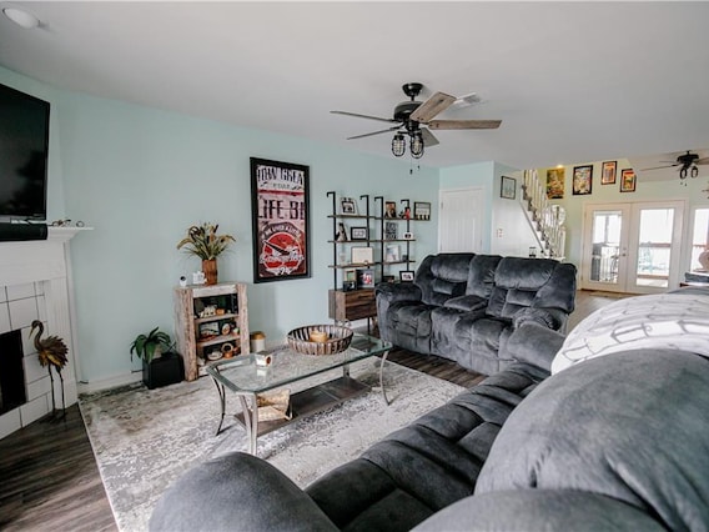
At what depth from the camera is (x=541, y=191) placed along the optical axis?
6.93m

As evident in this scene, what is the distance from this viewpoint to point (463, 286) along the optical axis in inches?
151

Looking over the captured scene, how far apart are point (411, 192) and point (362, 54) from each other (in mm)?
3414

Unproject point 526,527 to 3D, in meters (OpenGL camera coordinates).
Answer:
(0.21, -0.32, -0.42)

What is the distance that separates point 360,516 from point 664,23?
271 cm

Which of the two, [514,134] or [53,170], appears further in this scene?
[514,134]

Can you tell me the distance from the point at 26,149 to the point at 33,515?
6.56 feet

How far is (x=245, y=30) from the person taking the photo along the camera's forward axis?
197cm

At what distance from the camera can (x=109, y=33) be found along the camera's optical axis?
6.59ft

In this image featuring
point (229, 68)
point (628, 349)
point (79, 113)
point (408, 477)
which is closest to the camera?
point (628, 349)

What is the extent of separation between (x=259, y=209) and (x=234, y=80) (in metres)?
1.43

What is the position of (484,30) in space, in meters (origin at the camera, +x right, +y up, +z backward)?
(0.73, 1.30, -1.91)

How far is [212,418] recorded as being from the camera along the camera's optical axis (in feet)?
8.22

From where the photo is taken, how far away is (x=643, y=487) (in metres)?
0.47

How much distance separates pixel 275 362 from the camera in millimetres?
2384

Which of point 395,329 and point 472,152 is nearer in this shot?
point 395,329

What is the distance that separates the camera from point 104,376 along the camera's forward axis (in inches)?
119

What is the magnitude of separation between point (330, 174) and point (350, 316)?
1.80 m

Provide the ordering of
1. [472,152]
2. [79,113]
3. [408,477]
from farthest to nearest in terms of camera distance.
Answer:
[472,152] > [79,113] > [408,477]

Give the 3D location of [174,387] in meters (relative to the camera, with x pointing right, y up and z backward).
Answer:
(-1.51, -1.02, -3.01)

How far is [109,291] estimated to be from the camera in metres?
3.04

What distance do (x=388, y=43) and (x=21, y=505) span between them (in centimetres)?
307

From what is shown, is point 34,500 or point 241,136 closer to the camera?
point 34,500
